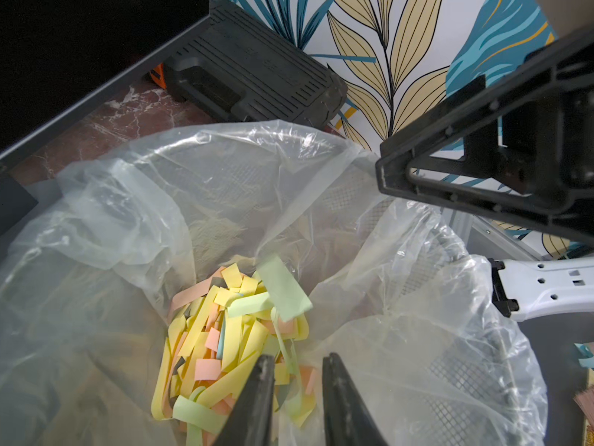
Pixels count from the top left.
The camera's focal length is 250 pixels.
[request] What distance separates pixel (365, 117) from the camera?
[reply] ~24.0 inches
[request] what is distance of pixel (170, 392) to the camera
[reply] ~9.9 inches
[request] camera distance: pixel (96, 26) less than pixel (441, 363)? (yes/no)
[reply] no
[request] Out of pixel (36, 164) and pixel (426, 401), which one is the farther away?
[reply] pixel (36, 164)
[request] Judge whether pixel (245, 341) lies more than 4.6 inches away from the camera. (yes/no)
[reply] yes
